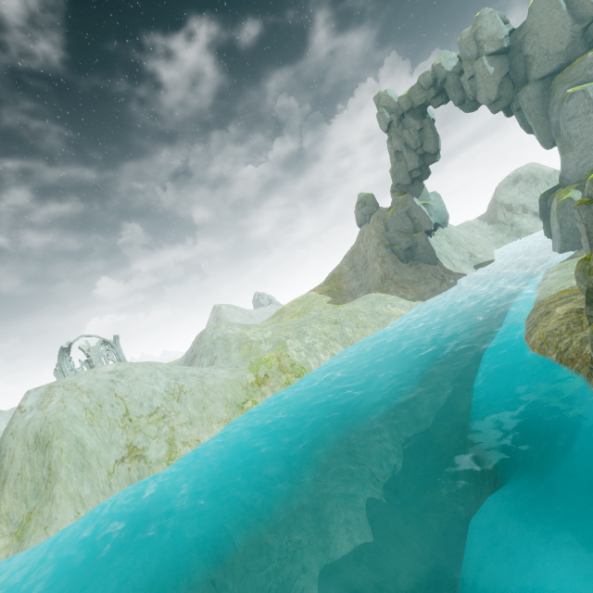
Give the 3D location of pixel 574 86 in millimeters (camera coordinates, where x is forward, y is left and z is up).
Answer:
(29438, -27552, 20836)

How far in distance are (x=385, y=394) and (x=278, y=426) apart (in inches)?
360

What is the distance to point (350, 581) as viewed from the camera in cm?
1405

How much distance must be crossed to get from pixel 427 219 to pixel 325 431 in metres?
34.8

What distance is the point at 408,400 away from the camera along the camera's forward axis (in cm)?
2438

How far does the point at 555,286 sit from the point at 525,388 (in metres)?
11.0

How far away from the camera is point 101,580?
15.3 m

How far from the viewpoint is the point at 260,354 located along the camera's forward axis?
101 ft

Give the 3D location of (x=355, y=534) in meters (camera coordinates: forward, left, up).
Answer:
(15.87, -3.15, -12.72)

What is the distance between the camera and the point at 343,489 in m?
18.2

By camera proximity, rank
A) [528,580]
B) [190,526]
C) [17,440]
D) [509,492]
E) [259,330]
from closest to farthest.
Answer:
[528,580]
[509,492]
[190,526]
[17,440]
[259,330]

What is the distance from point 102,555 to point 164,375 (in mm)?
11659

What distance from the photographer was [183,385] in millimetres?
25094

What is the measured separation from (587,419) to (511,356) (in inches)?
286

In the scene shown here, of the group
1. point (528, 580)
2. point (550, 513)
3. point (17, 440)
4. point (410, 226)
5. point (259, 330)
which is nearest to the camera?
point (528, 580)

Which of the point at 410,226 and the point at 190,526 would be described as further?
the point at 410,226

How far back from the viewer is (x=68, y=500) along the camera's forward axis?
60.7ft

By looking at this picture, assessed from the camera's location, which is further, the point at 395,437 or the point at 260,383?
the point at 260,383

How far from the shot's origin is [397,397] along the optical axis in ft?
80.0

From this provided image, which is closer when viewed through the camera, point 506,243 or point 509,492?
point 509,492

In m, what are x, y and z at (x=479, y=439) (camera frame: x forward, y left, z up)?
(15.91, -9.82, -7.68)

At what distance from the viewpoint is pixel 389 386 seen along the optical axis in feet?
81.6

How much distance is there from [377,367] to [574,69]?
35446 millimetres
